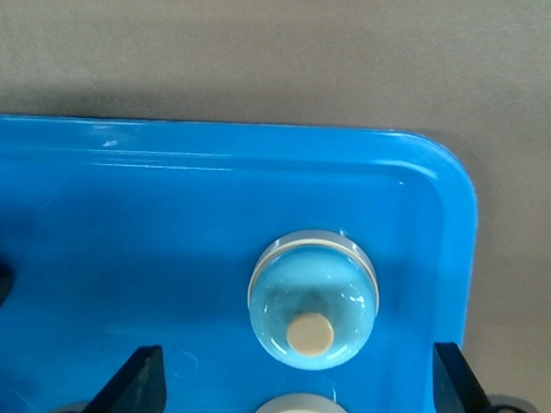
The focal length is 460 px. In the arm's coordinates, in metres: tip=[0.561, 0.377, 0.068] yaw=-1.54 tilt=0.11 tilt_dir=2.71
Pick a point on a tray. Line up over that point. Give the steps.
Tray: pixel (132, 228)
Going straight down, the gripper lands at: (305, 315)
Offset right in the image ≈ -0.088 m
Offset up in the image ≈ 0.026 m
Image right, in the arm's axes = (cos(yaw), sin(yaw)) = (cos(-1.54), sin(-1.54)) = (0.031, -1.000)
Image up, in the arm's axes = (-sin(yaw), cos(yaw)) = (1.000, 0.031)
Move = offset right * image right + offset up * image up = -0.088 * (0.031, -1.000) + 0.026 * (1.000, 0.031) = (0.023, 0.089) m
Target = tip + move = (0.561, 0.377) + (0.023, 0.089) = (0.584, 0.466) m
Length of the move = sqrt(0.023^2 + 0.089^2) = 0.092 m
Lined up already (within 0.02 m)? 0.092 >= 0.02, so no
